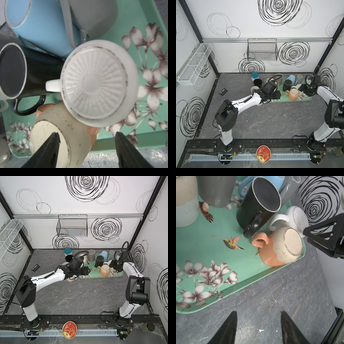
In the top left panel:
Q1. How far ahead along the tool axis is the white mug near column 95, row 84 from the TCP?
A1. 0.024 m

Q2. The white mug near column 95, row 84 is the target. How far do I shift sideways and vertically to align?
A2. Right 0.010 m and up 0.043 m

